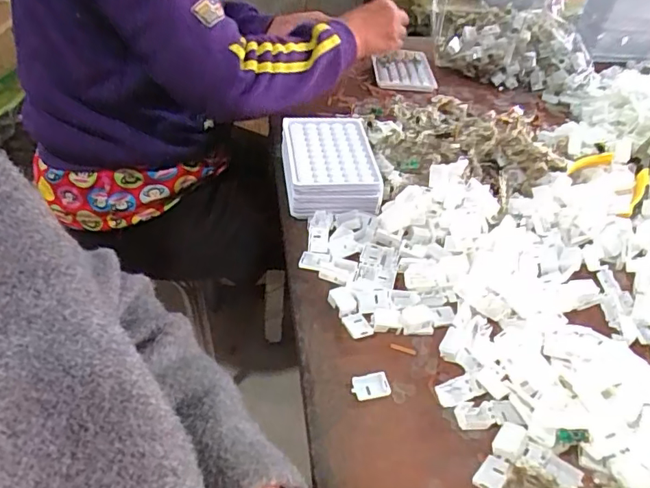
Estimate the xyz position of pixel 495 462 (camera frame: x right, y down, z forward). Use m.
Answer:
(0.123, 0.157, 0.374)

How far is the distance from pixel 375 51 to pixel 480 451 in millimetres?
605

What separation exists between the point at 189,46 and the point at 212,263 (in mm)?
450

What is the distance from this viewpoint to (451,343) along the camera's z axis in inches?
17.15

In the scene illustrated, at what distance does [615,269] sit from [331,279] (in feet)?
0.991

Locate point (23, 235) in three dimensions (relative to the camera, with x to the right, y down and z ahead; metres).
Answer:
(-0.127, -0.004, 0.216)

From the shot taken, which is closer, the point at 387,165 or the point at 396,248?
the point at 396,248

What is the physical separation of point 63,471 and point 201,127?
1.968 ft

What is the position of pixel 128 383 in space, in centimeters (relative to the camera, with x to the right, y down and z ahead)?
(-8.5, 6.0, 22.2)

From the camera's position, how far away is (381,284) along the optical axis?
483 mm

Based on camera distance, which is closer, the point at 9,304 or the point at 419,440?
the point at 9,304

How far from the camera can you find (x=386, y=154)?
0.640 meters

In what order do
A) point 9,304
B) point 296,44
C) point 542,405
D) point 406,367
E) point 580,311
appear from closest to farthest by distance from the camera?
point 9,304 → point 542,405 → point 406,367 → point 580,311 → point 296,44

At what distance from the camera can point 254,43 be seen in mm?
580

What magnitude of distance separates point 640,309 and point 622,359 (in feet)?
0.246

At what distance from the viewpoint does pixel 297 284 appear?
0.488m

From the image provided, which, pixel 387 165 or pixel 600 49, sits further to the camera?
pixel 600 49

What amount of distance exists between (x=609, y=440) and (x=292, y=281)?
28.3cm

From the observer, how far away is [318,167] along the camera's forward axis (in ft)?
1.802

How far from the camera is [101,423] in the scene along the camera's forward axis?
21.3 cm

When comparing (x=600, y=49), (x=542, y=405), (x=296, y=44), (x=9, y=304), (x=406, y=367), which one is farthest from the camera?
(x=600, y=49)

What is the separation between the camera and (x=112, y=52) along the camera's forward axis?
1.975 feet

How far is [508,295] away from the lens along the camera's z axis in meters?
0.473
